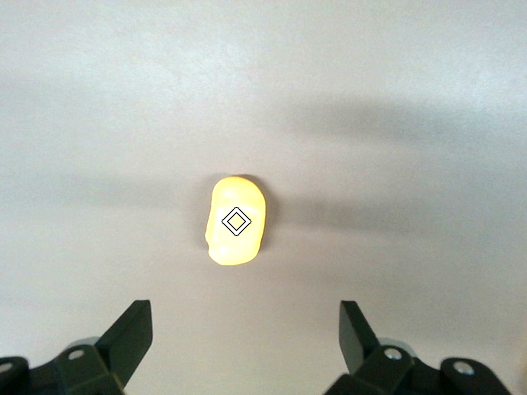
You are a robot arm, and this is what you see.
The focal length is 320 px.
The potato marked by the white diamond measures 5.3 cm across.
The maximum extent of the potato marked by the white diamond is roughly 8.7 cm.
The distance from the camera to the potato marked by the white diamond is 29.7 cm.
